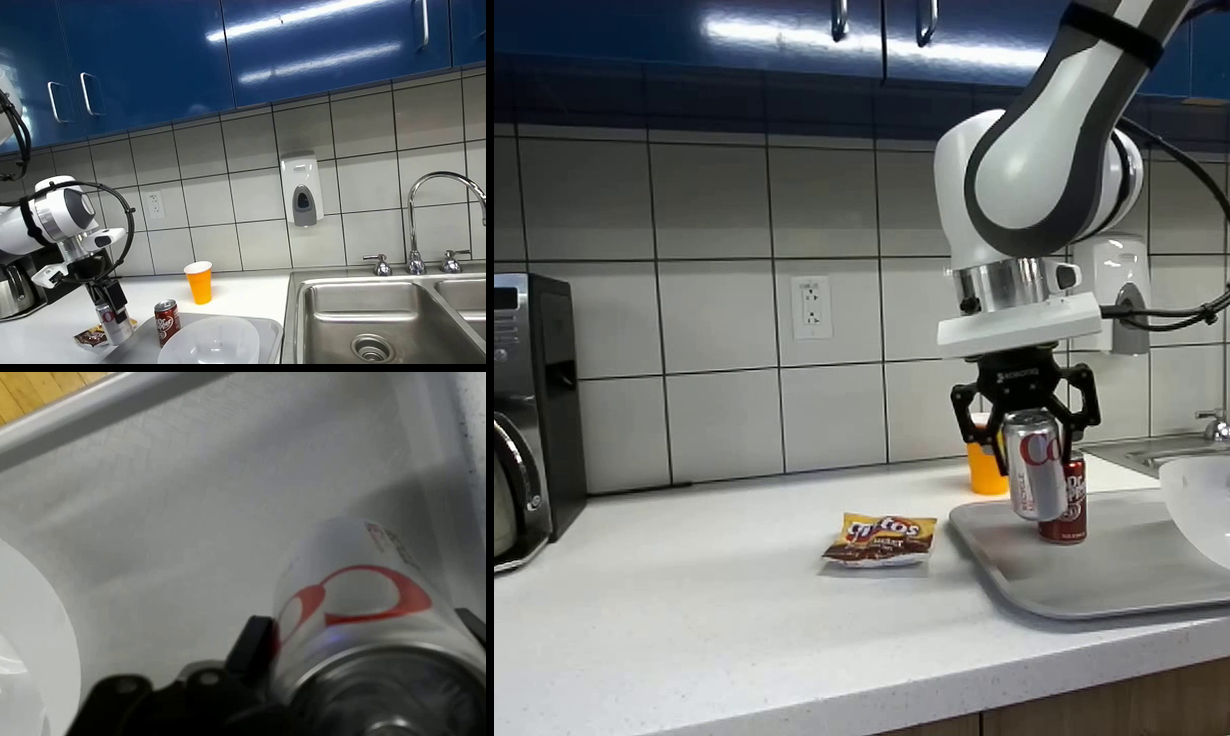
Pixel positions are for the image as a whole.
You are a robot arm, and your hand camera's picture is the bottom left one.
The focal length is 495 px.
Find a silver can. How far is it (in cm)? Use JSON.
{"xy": [355, 594], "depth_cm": 14.0}
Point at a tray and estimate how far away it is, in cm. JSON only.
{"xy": [207, 486], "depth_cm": 26.8}
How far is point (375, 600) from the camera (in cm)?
13.5
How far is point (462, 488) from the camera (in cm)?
25.0
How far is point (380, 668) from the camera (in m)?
0.120
